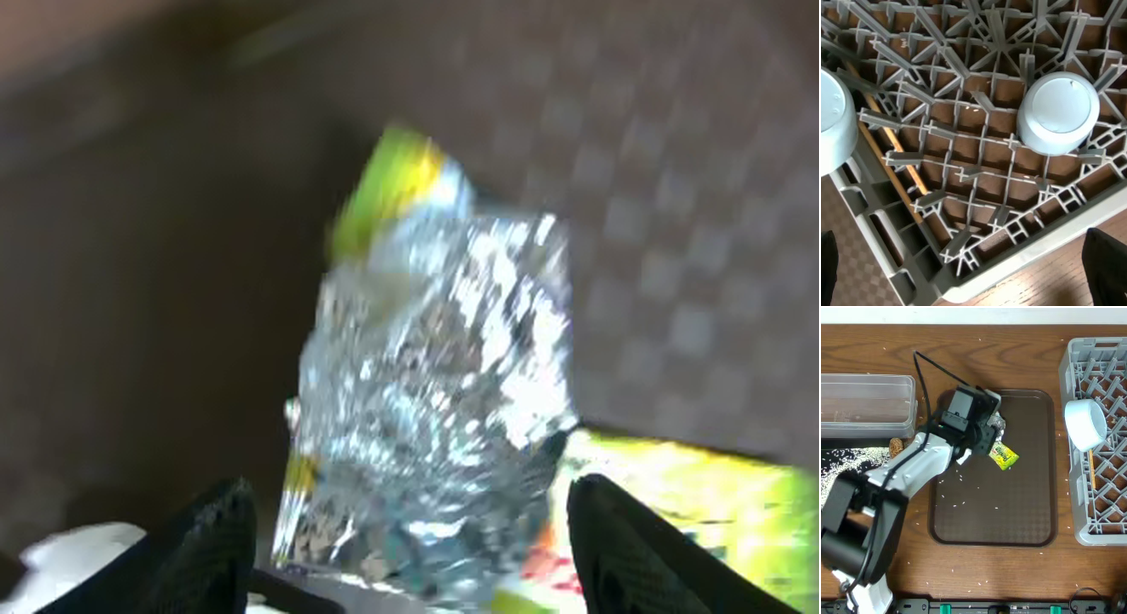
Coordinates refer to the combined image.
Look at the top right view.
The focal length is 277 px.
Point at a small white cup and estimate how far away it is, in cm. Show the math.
Location: (1058, 110)
Edges: (1024, 97), (1091, 130)
Span in the image = √((1091 - 1024)² + (130 - 97)²) = 75 px
Real span ≈ 5.8 cm
Depth = focal length · real span / span in the image = 277 · 5.8 / 75 = 21.4 cm
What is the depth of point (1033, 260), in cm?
28.9
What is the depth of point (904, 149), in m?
0.355
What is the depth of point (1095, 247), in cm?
8.9
